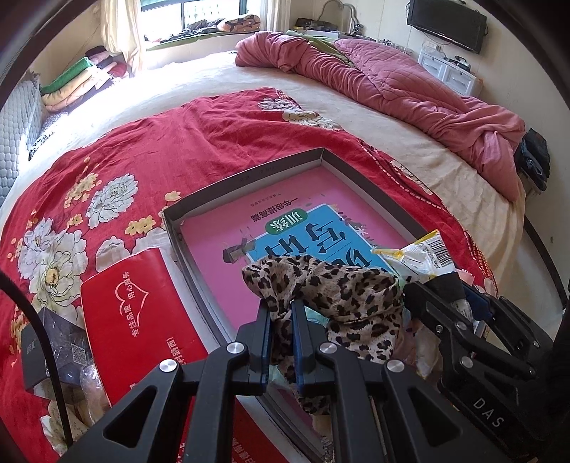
(1) how far apart the point at column 239, row 344 and the point at column 271, row 176
[A] 0.128 m [B] 0.222 m [C] 0.385 m
Solution: B
(2) How far is the point at column 191, row 93 to the point at column 216, row 288?
[A] 0.652 m [B] 2.289 m [C] 4.289 m [D] 1.222 m
Solution: A
(3) Please tell me the depth of the point at column 191, row 93 as seen from the camera.
[A] 0.941 m [B] 0.509 m
Solution: B
(4) Say the depth of the point at column 239, row 344.
[A] 0.153 m [B] 0.041 m [C] 0.079 m
Solution: C
(5) Tell me the distance from the viewpoint to the point at column 271, row 176.
[A] 0.728 m [B] 0.261 m [C] 0.367 m [D] 0.517 m
Solution: B
(6) From where this photo was taken, how far away is the point at column 407, row 233?
[A] 0.112 m [B] 0.228 m
Solution: B
